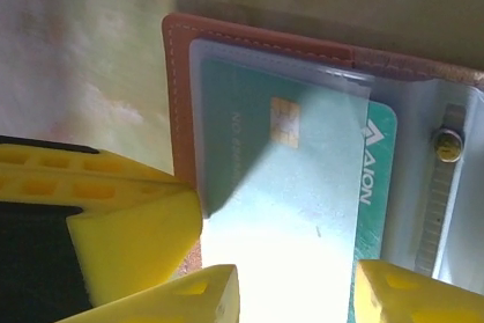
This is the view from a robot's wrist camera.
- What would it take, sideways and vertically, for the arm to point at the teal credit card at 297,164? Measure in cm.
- 0.0 centimeters right and 1.6 centimeters up
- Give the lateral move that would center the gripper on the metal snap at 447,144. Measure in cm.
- 3.0 centimeters right
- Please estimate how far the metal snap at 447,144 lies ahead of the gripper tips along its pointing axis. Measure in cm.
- about 0.9 centimeters
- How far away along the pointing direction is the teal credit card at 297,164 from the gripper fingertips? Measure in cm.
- about 2.0 centimeters
